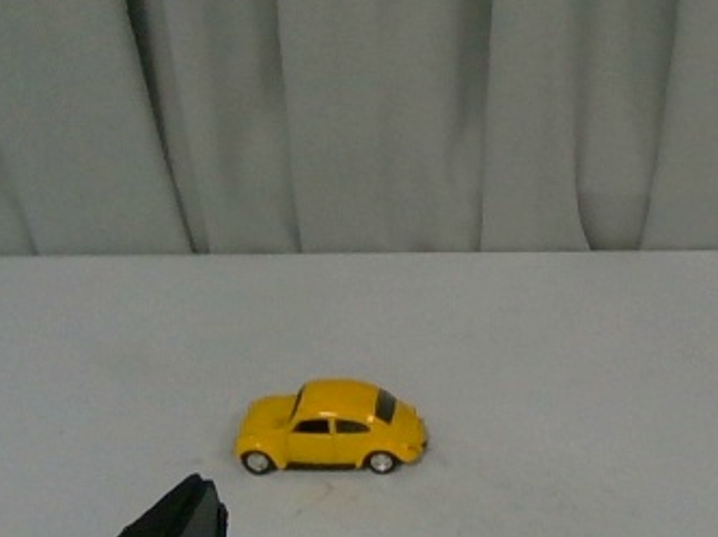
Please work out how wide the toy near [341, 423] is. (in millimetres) 47
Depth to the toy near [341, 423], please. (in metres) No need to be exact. 0.45
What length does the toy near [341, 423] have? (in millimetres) 98
